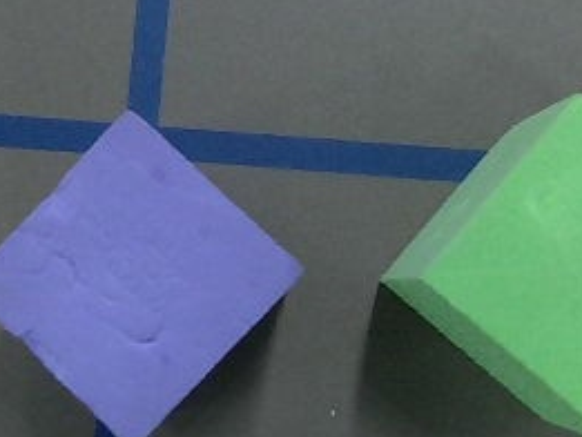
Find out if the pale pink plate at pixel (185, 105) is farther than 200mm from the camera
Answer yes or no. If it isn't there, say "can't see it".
can't see it
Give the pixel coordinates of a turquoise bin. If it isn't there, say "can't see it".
can't see it
Point to the green cube, then give the depth in millimeters. If it isn't there, say "can't see it".
(578, 266), 251mm
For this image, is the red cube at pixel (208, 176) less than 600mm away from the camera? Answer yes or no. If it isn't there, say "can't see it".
can't see it
Give me the direct distance from the spot at pixel (467, 90) to the purple cube at pixel (137, 277). Report lengths in millimeters. A rough figure will do. If it isn't there, say "can't see it".
123
